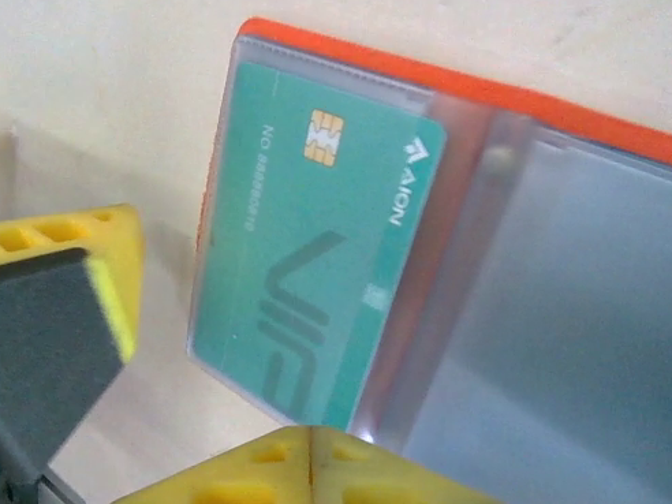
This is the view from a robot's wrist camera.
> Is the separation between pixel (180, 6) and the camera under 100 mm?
No
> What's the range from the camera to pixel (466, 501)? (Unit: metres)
It's about 0.067 m away.
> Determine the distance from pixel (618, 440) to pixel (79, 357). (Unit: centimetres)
Estimated: 11.6 cm.
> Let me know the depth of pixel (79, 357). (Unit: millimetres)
Looks like 122 mm.
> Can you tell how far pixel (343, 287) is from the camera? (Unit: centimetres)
That's 12.6 cm.
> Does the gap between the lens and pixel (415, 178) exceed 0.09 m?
Yes
